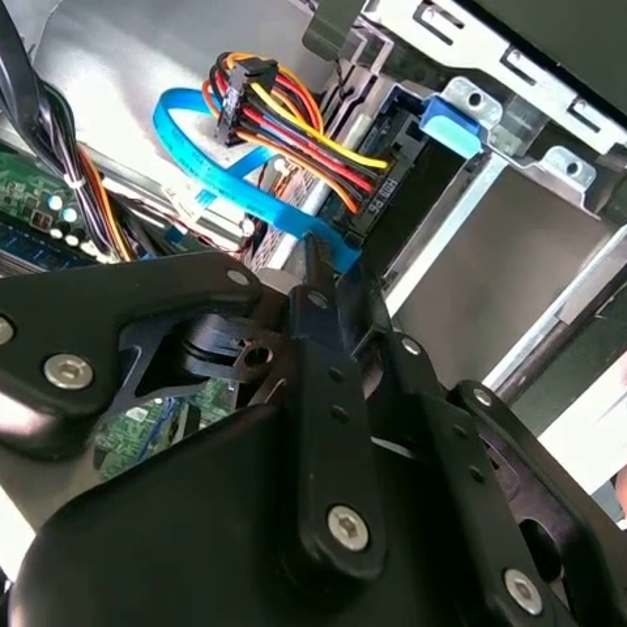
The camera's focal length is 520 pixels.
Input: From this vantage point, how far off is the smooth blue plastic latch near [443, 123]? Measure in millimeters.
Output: 135
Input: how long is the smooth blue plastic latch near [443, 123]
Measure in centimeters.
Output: 1.7
